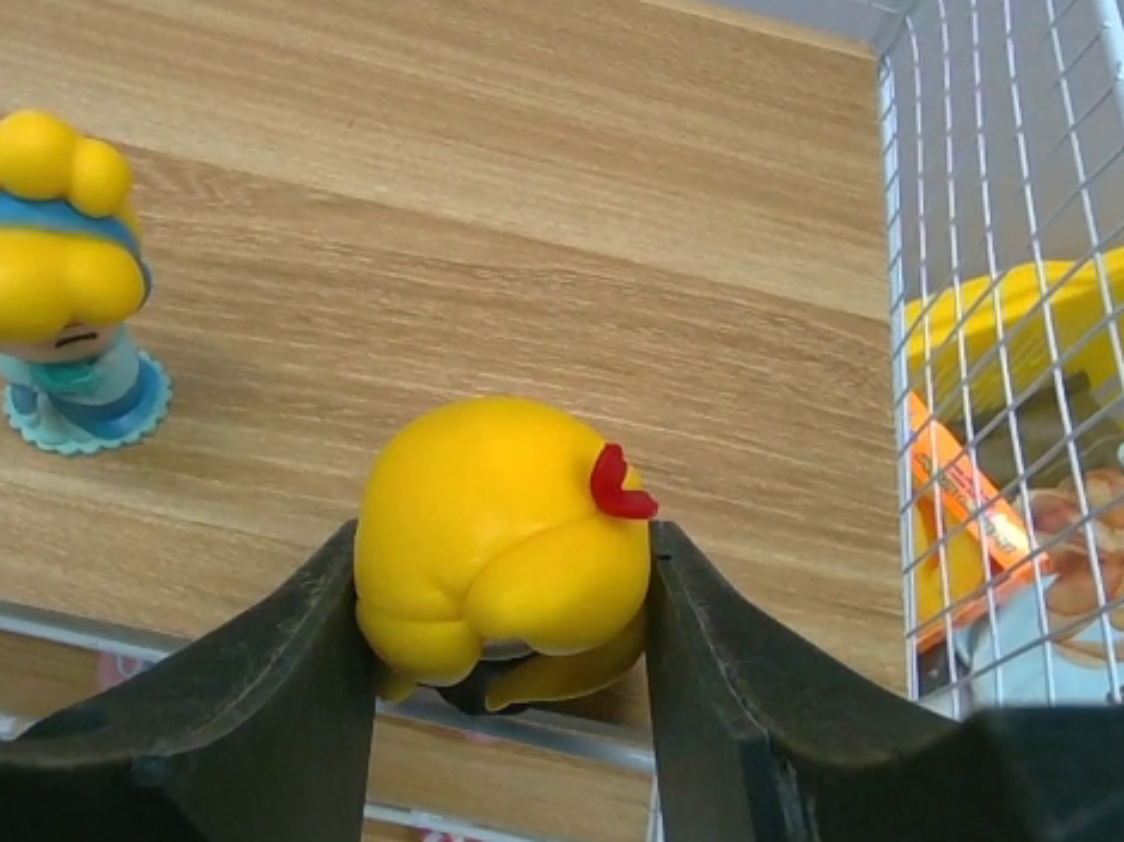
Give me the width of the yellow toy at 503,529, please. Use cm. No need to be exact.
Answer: 4
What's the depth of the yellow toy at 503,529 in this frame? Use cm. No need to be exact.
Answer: 11
